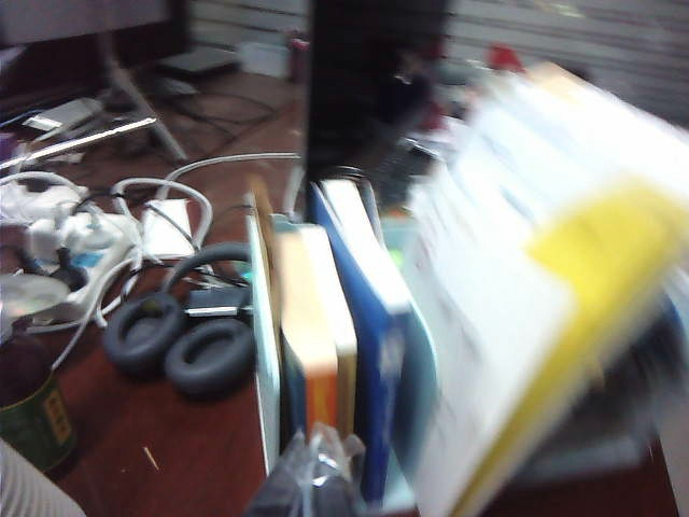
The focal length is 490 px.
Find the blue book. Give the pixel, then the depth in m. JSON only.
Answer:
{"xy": [370, 355], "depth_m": 0.326}

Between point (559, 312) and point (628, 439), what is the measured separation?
287mm

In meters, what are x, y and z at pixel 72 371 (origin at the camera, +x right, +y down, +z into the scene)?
(-0.306, 0.121, 0.536)

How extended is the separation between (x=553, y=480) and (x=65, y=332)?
0.534 metres

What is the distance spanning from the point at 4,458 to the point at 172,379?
0.189m

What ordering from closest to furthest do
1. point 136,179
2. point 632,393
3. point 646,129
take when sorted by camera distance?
point 646,129, point 632,393, point 136,179

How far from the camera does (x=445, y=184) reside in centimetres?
41.2

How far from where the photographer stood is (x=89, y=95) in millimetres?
914

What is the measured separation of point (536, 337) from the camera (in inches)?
11.23

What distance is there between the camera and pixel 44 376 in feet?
1.279

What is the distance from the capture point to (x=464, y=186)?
0.385 m

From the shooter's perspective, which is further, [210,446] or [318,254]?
[210,446]

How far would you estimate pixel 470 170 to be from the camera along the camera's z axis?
1.273 feet

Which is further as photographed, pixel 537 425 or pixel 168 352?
pixel 168 352

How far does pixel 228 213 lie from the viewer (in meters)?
0.806

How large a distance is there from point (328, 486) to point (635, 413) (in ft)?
1.516

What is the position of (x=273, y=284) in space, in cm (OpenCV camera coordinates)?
(-4.9, 1.5, 30.1)

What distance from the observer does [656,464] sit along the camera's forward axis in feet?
1.553
